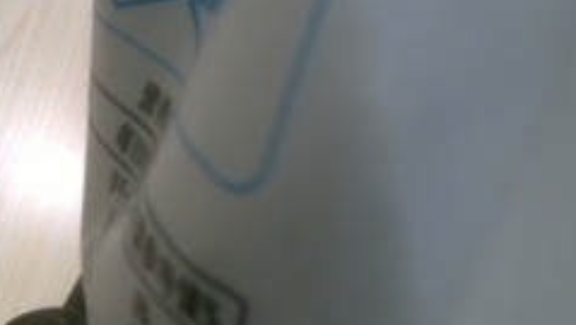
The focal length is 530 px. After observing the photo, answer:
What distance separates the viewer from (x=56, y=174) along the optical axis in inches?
11.49

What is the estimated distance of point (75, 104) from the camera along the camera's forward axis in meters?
0.286

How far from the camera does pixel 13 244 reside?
26.4 centimetres

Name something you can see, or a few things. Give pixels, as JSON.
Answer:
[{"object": "pouch", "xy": [437, 213]}]

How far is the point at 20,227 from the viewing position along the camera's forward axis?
26.6 cm

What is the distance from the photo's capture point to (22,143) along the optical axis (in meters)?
0.240

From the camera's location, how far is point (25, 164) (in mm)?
249
